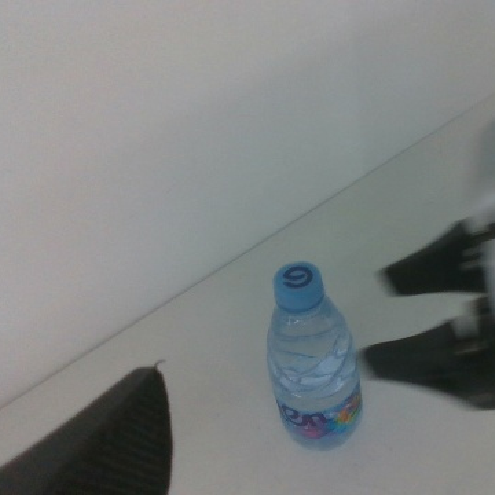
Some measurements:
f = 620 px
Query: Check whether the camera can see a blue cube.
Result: Nope.
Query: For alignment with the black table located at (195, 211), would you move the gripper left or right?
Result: Black table not found.
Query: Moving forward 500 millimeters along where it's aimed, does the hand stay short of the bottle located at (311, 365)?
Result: Nope.
